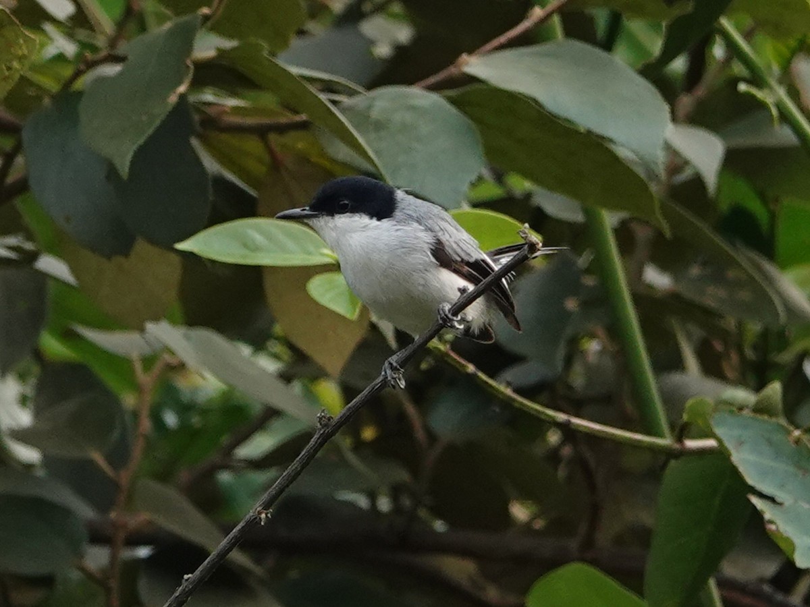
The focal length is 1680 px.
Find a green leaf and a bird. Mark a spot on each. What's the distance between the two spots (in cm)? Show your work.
Green leaf: at (559, 152), depth ~ 43.2 cm
Bird: at (406, 258), depth ~ 43.3 cm
Offset across the image ~ 4.8 cm
Depth offset = 43.3 - 43.2 = 0.1 cm
Straight-line distance = sqrt(offset across the image**2 + depth offset**2) = sqrt(4.8**2 + 0.1**2) = 4.8 cm
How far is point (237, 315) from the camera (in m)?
0.527
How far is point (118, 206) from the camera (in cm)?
43.5
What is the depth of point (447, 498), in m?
0.572
